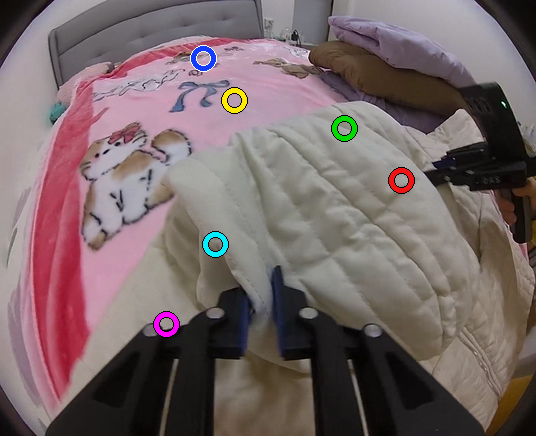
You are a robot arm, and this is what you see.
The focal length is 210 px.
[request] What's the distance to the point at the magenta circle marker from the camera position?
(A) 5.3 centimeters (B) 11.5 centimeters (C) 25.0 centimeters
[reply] B
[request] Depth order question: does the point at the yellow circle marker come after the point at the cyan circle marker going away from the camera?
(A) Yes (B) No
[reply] A
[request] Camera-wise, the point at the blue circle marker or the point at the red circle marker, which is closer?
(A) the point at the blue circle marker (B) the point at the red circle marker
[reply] B
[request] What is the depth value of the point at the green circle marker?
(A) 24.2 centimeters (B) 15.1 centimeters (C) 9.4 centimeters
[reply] B
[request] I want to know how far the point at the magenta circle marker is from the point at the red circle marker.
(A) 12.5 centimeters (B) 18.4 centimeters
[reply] B
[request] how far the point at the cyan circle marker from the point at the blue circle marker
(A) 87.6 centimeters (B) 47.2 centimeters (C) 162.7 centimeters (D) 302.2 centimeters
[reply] A
